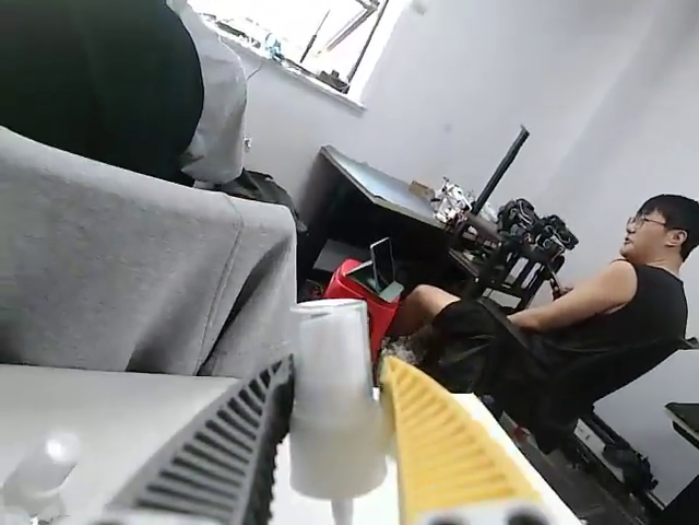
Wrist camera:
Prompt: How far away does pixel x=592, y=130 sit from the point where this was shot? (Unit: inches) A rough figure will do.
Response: 102

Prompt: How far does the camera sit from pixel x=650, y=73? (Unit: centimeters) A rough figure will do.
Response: 241

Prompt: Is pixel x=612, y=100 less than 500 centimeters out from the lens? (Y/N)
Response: Y

